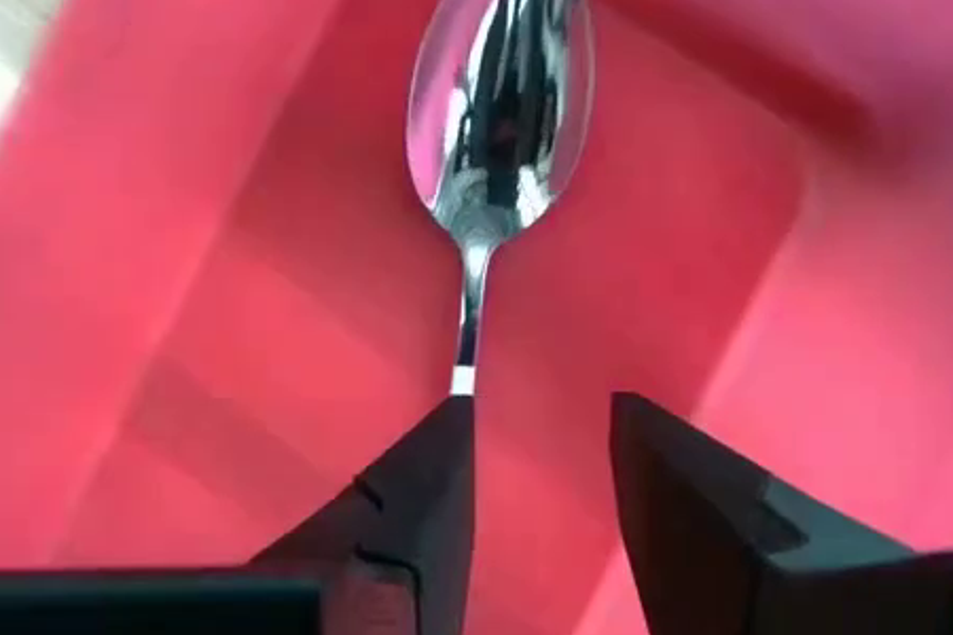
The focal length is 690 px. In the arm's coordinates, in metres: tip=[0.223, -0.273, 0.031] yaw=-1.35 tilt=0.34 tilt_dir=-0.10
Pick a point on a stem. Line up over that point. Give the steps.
Stem: pixel (469, 356)
Where the gripper would land: (511, 384)
Offset right in the picture ≈ -0.010 m
Offset up in the picture ≈ 0.006 m
Picture right, in the arm's axes = (cos(yaw), sin(yaw)) = (cos(-1.35), sin(-1.35)) = (0.219, -0.976)
Picture up, in the arm's axes = (-sin(yaw), cos(yaw)) = (0.976, 0.219)
Move = offset right × picture right + offset up × picture up = -0.010 × (0.219, -0.976) + 0.006 × (0.976, 0.219) = (0.004, 0.011) m
Goal = tip + move = (0.223, -0.273) + (0.004, 0.011) = (0.227, -0.262) m
Length of the move = √(0.004² + 0.011²) = 0.012 m
Lined up before the move (within 0.02 m)? 0.012 < 0.02, so yes
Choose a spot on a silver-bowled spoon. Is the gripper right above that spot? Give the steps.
Silver-bowled spoon: pixel (498, 81)
Where the gripper would land: (511, 384)
Offset right in the picture ≈ -0.006 m
Offset up in the picture ≈ 0.061 m
Picture right, in the arm's axes = (cos(yaw), sin(yaw)) = (cos(-1.35), sin(-1.35)) = (0.219, -0.976)
Picture up, in the arm's axes = (-sin(yaw), cos(yaw)) = (0.976, 0.219)
Move = offset right × picture right + offset up × picture up = -0.006 × (0.219, -0.976) + 0.061 × (0.976, 0.219) = (0.058, 0.019) m
Goal = tip + move = (0.223, -0.273) + (0.058, 0.019) = (0.281, -0.254) m
Length of the move = √(0.058² + 0.019²) = 0.061 m
Lined up (within 0.02 m)? 0.061 ≥ 0.02, so no
